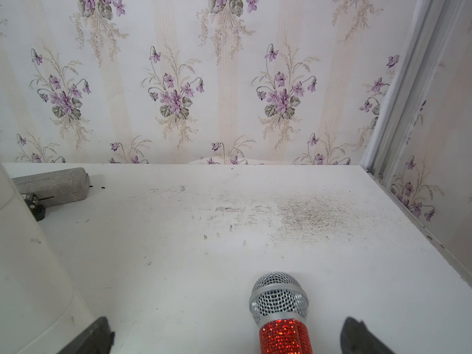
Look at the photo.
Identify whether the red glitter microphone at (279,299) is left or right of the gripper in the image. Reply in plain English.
The side of the gripper that the red glitter microphone at (279,299) is on is the right.

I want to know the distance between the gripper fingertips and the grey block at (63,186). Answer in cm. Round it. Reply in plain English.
Measured at the fingertips, my distance to the grey block at (63,186) is 39 cm.

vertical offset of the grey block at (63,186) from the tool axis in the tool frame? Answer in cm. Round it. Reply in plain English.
The gripper's vertical error to the grey block at (63,186), expressed in its own frame, is 6 cm down.

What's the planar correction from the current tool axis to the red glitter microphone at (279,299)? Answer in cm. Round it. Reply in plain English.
Aligning the claw with the red glitter microphone at (279,299) in the tool frame takes 5 cm right and 6 cm down.

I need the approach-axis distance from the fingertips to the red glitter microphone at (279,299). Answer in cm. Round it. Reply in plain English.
Counting only the direction the gripper points, the red glitter microphone at (279,299) is ahead of the jaw tips by 7 cm.

